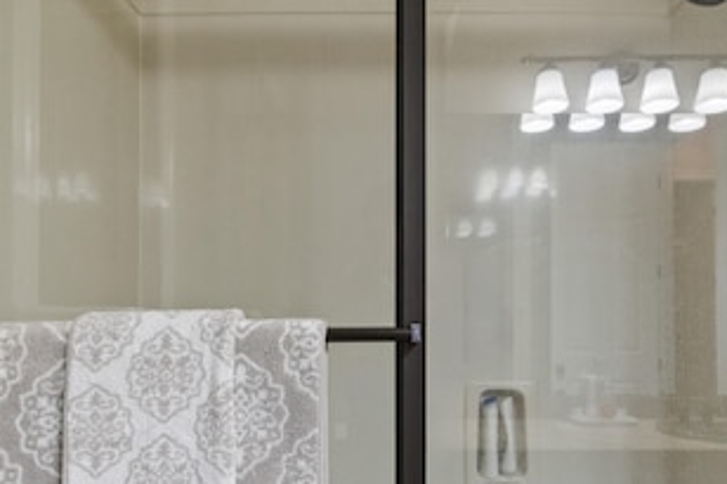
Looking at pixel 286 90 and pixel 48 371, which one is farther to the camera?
pixel 286 90

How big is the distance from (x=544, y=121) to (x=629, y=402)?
0.59m

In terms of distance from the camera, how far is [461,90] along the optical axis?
1.37 metres

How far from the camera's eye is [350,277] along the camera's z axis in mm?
1314

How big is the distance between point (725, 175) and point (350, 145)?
72cm

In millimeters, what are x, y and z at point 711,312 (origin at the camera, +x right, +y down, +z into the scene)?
(618, 128, 1082)

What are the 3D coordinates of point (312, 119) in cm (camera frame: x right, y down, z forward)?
(-10, -25, 139)

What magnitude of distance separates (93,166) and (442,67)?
2.40 ft

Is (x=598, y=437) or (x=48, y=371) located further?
(x=598, y=437)

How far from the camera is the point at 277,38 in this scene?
143 cm

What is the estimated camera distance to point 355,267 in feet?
4.32

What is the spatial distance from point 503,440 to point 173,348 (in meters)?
0.78

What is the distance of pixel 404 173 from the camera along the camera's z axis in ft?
2.65

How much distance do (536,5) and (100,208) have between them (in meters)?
0.98

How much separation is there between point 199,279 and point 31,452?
61 cm

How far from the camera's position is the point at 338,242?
1.33m

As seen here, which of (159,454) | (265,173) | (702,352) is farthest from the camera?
(265,173)

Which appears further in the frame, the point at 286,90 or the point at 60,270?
the point at 286,90

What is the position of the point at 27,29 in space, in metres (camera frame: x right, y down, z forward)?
(-0.57, -0.35, 1.19)

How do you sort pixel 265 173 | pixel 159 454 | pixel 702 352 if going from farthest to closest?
pixel 265 173, pixel 702 352, pixel 159 454

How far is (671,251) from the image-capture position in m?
1.17

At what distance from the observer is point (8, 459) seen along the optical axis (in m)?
0.75

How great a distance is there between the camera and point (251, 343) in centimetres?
75
